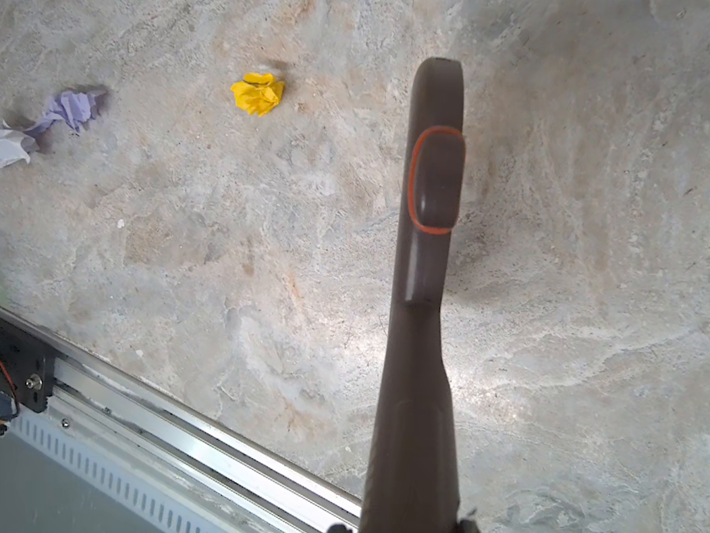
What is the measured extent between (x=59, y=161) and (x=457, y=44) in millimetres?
370

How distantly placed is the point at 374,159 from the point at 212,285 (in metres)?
0.172

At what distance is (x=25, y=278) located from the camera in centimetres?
48.6

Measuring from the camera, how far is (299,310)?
356 mm

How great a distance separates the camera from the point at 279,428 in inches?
14.91

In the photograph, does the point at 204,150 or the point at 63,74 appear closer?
the point at 204,150

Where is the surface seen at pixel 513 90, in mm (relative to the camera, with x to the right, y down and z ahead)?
(97, -99, 274)

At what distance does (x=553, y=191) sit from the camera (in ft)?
0.887

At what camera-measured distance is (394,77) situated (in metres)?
0.304

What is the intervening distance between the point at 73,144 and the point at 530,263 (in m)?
0.404

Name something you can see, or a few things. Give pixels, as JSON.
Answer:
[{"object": "brown brush", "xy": [433, 192]}]

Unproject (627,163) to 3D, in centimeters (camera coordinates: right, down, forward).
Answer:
(15.8, -5.5, 25.2)

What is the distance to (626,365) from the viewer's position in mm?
263

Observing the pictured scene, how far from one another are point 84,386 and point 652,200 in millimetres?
512

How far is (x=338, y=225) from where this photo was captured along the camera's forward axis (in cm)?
33.5

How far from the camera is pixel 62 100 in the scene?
0.408m

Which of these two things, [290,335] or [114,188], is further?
[114,188]
